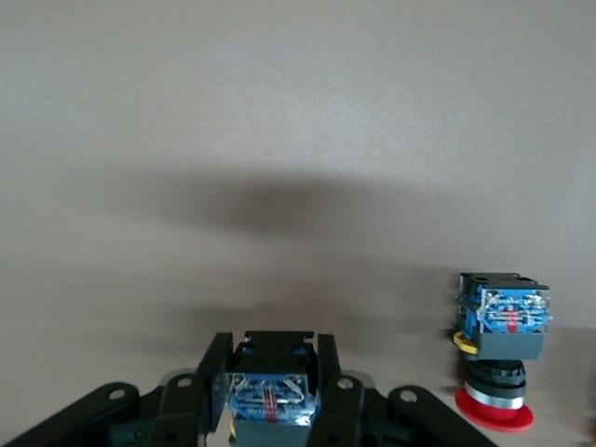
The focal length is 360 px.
what is distance of the button at x=270, y=396 to the camera
Use m. Leave out the unit.
0.138
how far away is pixel x=574, y=372 from the camera in this shot
Use m. Leave out the unit.
0.214
Work out how far pixel x=575, y=399 is from the camera's viewpoint. Use m. Leave out the unit.
0.217
Work out how far pixel x=583, y=239 is from the camera's viewpoint. Use m. Leave out the unit.
0.200
Camera distance of pixel x=568, y=205, in m? Leave out the unit.
0.197
